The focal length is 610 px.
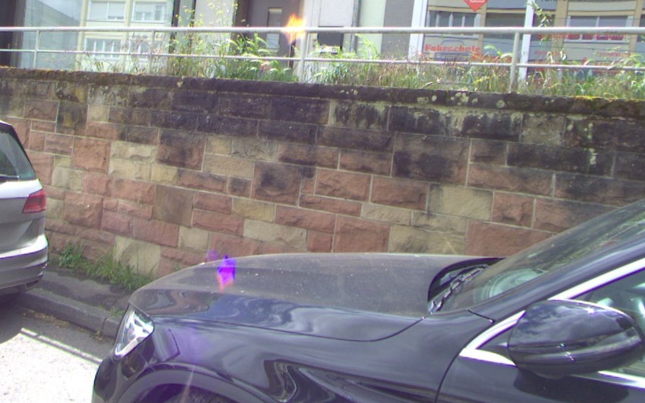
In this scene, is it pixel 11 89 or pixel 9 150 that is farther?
pixel 11 89

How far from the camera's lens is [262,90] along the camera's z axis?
4807mm

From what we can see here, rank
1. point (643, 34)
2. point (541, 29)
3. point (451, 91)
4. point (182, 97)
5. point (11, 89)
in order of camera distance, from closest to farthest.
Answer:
point (643, 34)
point (541, 29)
point (451, 91)
point (182, 97)
point (11, 89)

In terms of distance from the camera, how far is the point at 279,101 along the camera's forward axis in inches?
188

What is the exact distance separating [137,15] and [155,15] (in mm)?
916

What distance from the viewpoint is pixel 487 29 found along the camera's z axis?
439 centimetres

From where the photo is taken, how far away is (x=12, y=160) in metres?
4.15

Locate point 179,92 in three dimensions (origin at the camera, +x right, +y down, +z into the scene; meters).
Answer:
(-1.26, -0.92, 5.17)

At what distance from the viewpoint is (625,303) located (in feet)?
9.45

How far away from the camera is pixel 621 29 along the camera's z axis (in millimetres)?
4051

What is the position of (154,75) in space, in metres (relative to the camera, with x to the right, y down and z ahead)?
(-1.60, -1.15, 5.57)

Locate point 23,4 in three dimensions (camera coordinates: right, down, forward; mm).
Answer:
(-5442, -3455, 10288)

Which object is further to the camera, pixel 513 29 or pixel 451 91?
pixel 451 91

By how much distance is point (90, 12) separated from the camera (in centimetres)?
991

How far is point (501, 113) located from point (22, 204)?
3.38m

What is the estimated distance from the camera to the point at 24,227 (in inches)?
165

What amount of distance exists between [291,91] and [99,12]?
7.25 metres

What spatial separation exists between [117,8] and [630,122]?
835 cm

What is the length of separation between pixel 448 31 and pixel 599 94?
1036 mm

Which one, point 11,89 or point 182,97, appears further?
point 11,89

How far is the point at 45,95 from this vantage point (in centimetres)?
577

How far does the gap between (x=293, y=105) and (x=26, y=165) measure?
209 cm

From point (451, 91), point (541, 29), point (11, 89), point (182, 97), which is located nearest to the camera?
point (541, 29)
